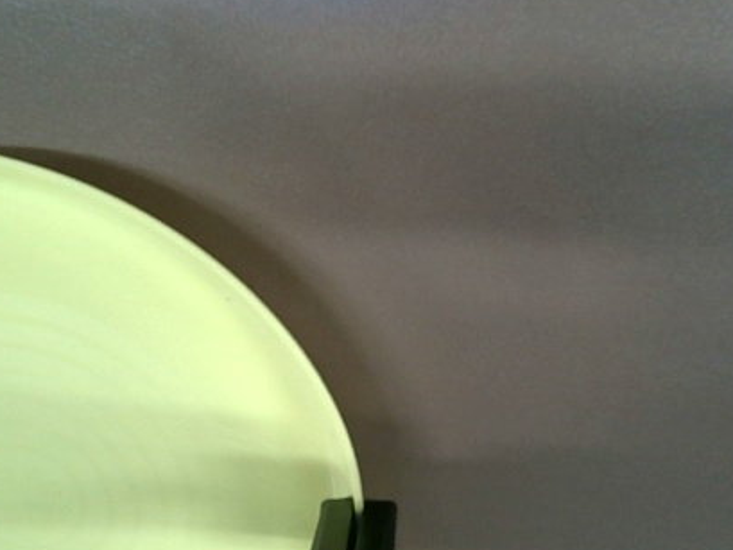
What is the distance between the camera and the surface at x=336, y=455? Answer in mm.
Roughly 160 millimeters.
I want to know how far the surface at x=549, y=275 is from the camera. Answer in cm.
Roughly 15.4 centimeters.
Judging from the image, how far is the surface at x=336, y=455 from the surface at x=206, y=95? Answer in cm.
Roughly 8.4 centimeters.
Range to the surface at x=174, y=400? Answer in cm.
Roughly 16.2 centimeters.
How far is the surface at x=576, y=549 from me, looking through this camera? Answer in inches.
Roughly 6.9 inches.
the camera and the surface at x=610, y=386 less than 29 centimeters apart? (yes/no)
Yes.
